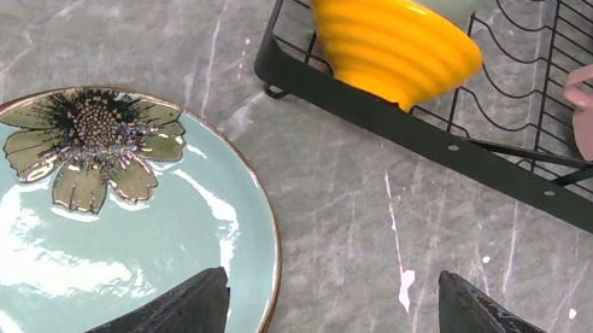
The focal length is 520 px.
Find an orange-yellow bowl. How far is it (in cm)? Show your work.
Position in the image: (400, 54)
Edge pixels: (313, 11), (463, 81)
Size in the image = √((463 − 313)² + (81 − 11)²) = 166 px
Physical size ≈ 10.8 cm
Depth = focal length × physical size / size in the image = 520 × 10.8 / 166 = 33.8 cm
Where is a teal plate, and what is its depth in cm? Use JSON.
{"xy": [57, 221], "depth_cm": 30.5}
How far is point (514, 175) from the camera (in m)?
0.411
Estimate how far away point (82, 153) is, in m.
0.313
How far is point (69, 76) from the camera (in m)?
0.338
